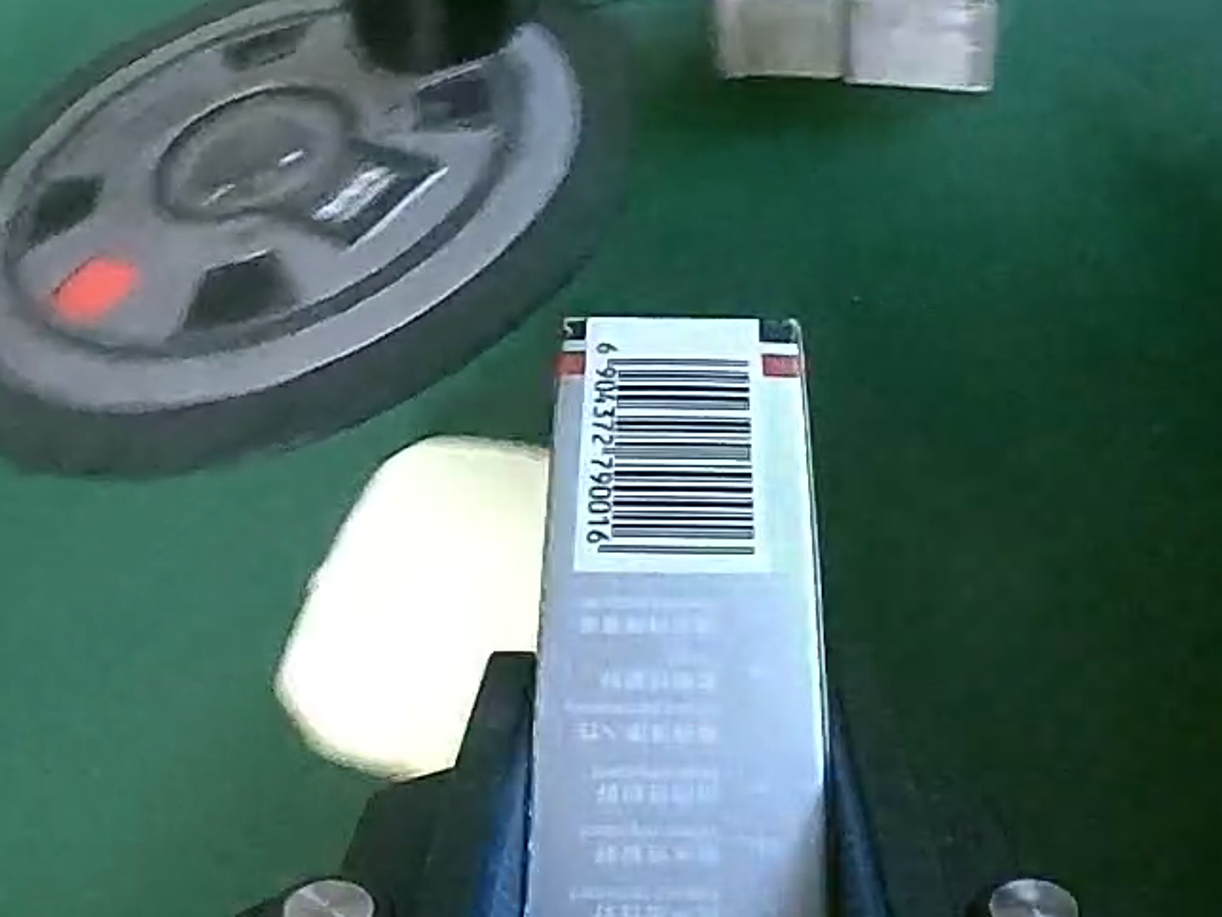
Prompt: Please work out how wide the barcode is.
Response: 0.7 inches.

